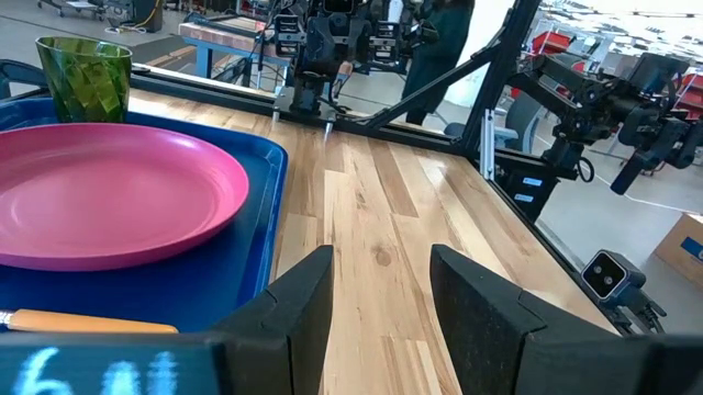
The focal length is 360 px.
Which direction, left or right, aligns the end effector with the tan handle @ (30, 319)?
left
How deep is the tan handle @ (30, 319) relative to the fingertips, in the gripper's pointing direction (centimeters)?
8.5
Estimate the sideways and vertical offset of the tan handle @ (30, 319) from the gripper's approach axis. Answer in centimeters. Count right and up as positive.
[-21.3, -9.0]
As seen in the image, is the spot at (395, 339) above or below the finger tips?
below
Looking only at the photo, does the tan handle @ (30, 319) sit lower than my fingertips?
yes
